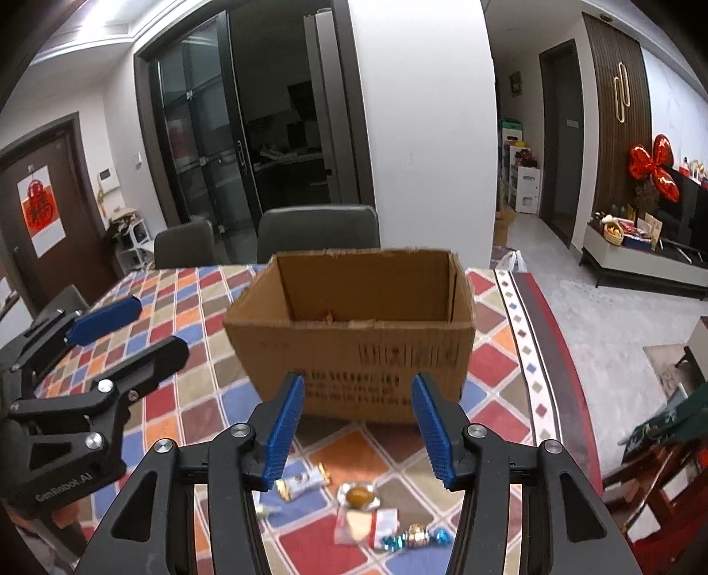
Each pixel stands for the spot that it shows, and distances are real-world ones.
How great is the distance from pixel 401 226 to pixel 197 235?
0.926 meters

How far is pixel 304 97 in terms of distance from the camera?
2.581 metres

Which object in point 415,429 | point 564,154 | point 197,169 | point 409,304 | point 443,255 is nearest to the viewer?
point 415,429

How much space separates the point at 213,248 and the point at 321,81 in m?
1.099

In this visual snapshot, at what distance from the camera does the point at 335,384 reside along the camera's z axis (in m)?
0.253

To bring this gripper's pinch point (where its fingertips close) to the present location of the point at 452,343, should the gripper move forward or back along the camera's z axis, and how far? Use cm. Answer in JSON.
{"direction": "forward", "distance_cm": 7.0}

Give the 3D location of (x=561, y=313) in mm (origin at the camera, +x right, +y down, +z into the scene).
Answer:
(1276, 54, 1368)

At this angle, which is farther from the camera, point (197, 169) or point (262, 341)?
point (197, 169)

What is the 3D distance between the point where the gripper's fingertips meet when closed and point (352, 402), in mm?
152

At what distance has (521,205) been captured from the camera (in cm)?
273.8

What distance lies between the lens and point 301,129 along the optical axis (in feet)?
9.468

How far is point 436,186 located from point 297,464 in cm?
121.1

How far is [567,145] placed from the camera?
5.748 feet

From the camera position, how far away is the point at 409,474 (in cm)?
24.0

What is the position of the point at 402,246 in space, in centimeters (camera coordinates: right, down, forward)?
(22.3, -30.0, 136.6)

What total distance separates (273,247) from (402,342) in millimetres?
626

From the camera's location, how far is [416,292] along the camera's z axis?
1.118ft

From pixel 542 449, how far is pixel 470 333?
0.446 feet

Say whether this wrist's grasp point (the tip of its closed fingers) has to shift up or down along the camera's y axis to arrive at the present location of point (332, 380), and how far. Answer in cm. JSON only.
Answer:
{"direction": "down", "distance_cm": 3.4}

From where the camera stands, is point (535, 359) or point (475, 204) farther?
point (475, 204)

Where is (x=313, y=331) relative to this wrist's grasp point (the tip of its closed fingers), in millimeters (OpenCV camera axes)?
(-37, -15, 86)

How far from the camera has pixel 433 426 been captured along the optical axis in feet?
0.278

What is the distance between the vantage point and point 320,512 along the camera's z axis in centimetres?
21.4

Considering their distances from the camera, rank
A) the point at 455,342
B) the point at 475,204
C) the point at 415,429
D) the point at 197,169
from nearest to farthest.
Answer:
1. the point at 455,342
2. the point at 415,429
3. the point at 475,204
4. the point at 197,169

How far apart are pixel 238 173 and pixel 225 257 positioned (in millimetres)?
646

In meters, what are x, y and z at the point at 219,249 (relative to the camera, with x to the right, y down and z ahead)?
(-1.003, -0.402, 1.766)

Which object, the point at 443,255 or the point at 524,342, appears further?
the point at 524,342
